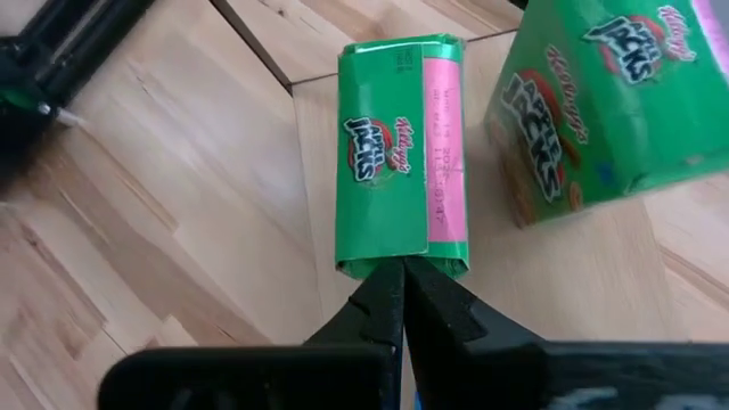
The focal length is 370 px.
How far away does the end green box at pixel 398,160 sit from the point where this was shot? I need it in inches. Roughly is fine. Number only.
4

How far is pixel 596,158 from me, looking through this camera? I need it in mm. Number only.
109

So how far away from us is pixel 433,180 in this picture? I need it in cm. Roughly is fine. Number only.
11

